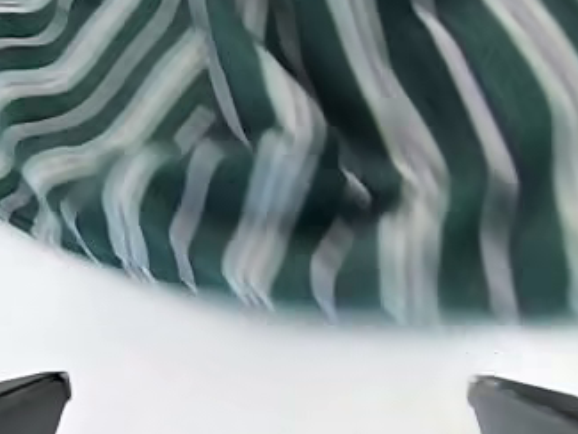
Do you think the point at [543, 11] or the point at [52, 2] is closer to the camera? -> The point at [543, 11] is the nearer one.
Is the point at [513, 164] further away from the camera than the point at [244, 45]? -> no
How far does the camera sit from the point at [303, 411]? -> 0.130 meters.
